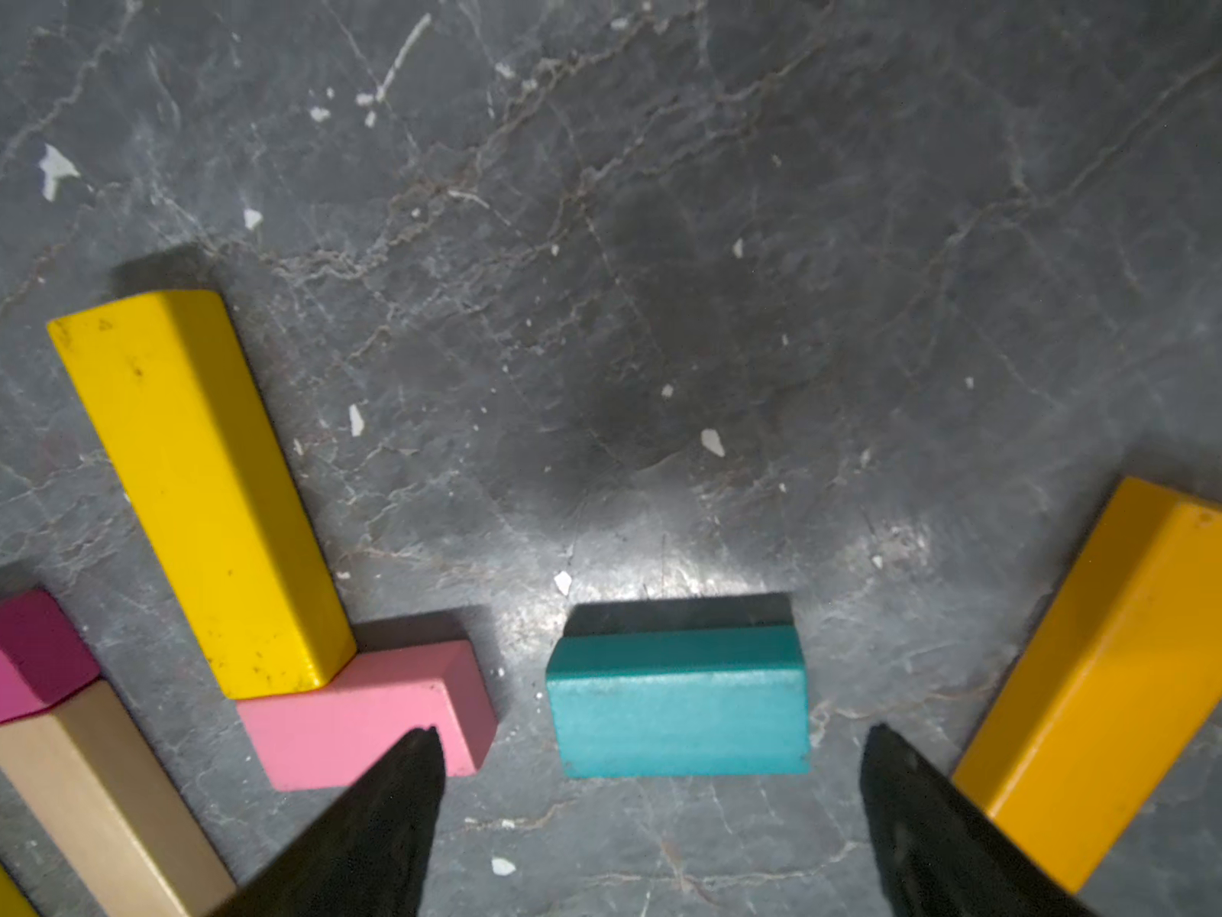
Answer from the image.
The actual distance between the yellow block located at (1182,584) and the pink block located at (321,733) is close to 0.197 m.
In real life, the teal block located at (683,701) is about 0.060 m long.
